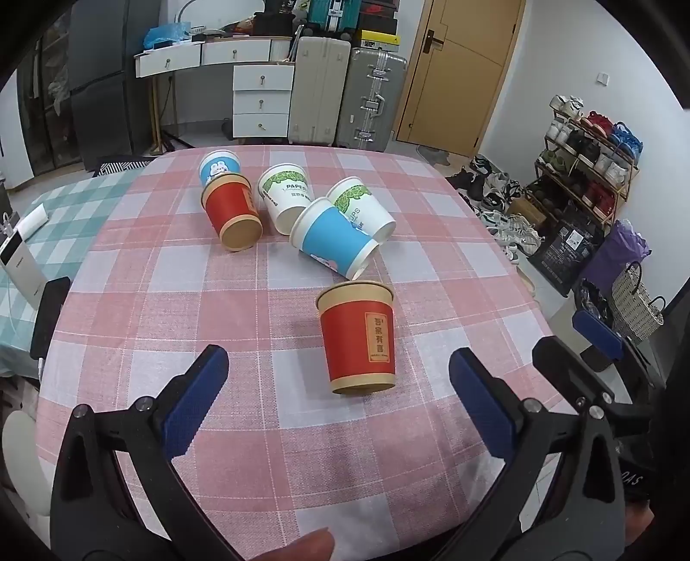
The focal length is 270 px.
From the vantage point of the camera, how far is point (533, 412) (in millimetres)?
57

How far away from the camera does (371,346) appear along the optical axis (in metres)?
0.220

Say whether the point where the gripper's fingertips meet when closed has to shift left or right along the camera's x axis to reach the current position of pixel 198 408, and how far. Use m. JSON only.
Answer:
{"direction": "left", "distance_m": 0.050}

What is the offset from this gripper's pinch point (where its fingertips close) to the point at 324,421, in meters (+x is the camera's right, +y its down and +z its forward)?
(-0.013, 0.102, 0.084)

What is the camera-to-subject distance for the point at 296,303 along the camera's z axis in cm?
30.0

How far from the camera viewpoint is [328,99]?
140.4 centimetres

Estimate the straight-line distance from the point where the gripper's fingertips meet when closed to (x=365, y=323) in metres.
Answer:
0.100

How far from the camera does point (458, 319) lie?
12.60 inches

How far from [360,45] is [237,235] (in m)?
1.643

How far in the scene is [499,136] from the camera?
1.920 meters

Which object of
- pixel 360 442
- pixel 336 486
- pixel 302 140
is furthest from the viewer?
pixel 302 140

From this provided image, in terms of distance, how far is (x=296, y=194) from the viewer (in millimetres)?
346

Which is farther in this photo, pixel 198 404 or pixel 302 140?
pixel 302 140

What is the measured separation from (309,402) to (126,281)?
279 mm

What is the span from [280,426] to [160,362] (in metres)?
0.138

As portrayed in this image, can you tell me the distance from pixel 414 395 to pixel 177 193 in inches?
19.19

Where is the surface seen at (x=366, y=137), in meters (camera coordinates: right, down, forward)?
(0.187, -0.890, 1.601)

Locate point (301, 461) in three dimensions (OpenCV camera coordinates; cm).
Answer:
(-3.2, 16.4, 18.5)

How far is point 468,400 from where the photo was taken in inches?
3.33

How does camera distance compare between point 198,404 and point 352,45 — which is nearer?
point 198,404

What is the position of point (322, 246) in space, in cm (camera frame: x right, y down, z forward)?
(-1.9, -3.0, 30.6)

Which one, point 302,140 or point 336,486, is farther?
point 302,140

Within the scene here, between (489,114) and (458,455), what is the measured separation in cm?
272.6

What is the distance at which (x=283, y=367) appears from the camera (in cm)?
24.5

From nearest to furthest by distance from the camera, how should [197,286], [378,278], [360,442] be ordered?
1. [360,442]
2. [197,286]
3. [378,278]

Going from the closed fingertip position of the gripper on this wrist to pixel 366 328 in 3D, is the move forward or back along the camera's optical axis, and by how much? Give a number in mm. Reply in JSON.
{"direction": "forward", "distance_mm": 95}

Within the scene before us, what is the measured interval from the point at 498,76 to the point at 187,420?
9.214ft
